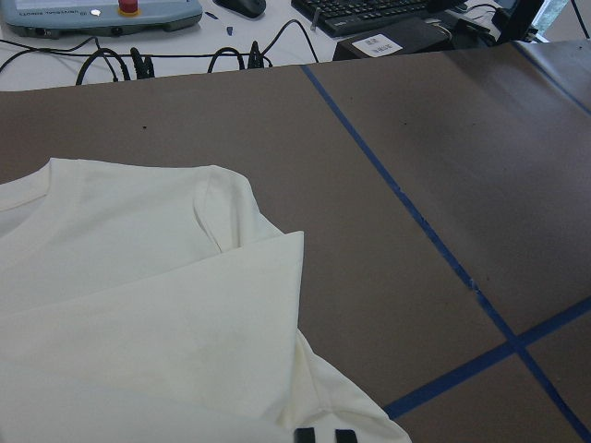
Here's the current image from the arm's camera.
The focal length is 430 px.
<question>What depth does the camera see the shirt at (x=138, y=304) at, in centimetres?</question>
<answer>Close to 30.3 centimetres.</answer>
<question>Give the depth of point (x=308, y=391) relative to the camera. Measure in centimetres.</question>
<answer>27.7 centimetres, roughly.</answer>
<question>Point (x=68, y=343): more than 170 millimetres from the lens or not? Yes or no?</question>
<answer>yes</answer>
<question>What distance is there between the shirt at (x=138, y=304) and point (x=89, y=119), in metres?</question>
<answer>roughly 0.209 metres</answer>
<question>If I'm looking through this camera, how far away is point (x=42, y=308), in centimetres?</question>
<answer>Roughly 28.7 centimetres.</answer>
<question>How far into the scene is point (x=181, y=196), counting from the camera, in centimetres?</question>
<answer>It's roughly 37.3 centimetres from the lens.</answer>
